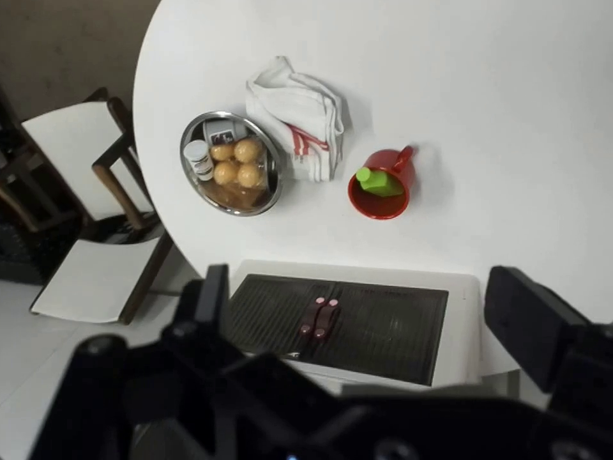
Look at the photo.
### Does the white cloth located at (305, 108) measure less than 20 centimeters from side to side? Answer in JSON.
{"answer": true}

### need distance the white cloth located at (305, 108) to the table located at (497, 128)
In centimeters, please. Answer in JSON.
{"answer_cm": 28.0}

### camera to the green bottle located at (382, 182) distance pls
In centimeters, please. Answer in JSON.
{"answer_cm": 71.1}

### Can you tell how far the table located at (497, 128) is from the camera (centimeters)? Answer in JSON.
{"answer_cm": 67.9}

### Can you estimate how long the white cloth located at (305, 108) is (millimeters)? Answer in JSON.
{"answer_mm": 194}

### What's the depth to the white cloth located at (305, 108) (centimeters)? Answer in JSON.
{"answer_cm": 71.5}

